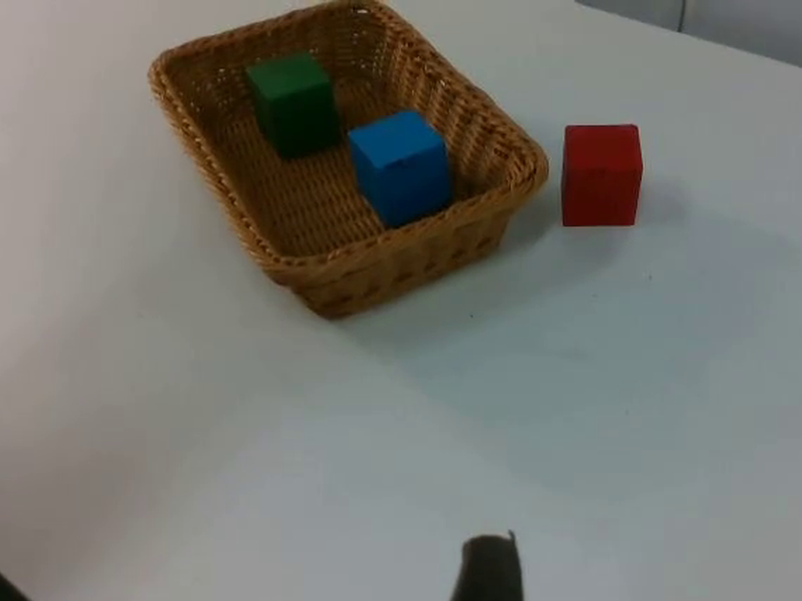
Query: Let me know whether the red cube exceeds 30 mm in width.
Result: yes
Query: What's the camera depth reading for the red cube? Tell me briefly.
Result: Seen from the camera, the red cube lies at a depth of 556 mm.
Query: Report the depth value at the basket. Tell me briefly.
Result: The distance between the lens and the basket is 527 mm.
